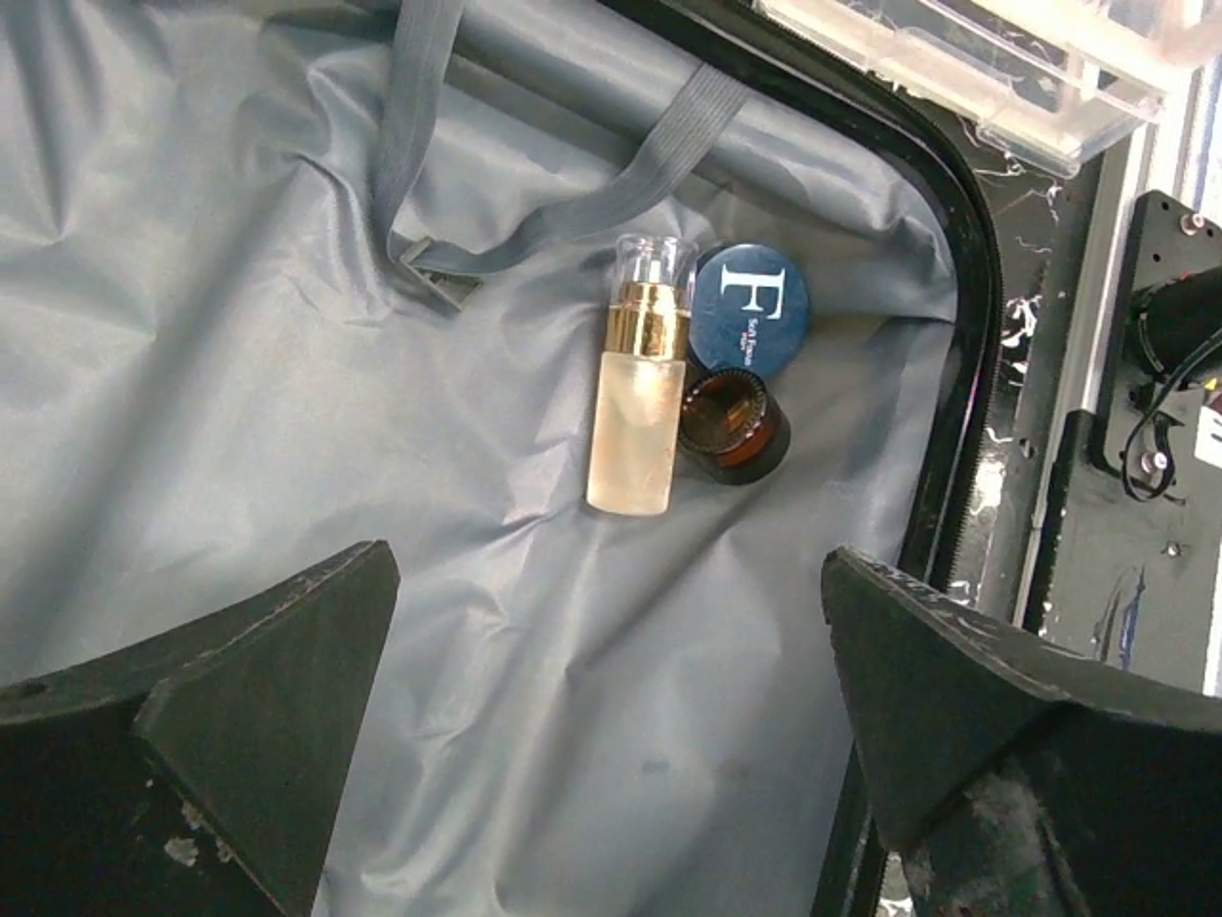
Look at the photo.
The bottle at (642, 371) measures 0.036 m across.
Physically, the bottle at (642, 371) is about 0.119 m in length.
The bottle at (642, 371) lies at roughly 0.317 m from the camera.
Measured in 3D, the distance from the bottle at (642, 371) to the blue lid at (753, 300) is 0.069 m.
